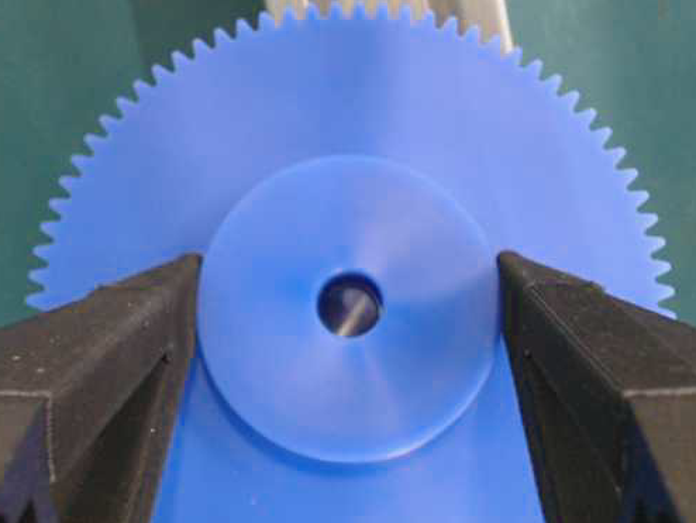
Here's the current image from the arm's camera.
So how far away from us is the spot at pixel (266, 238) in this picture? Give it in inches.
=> Looks like 6 in.
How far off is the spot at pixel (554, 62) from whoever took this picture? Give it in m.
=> Looks like 0.22 m.
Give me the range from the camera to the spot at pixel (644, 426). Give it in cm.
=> Roughly 9 cm from the viewpoint.
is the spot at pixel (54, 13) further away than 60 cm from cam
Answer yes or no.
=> no
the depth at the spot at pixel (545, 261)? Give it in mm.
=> That's 158 mm.
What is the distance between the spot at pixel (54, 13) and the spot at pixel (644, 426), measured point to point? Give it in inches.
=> Just about 8 in.
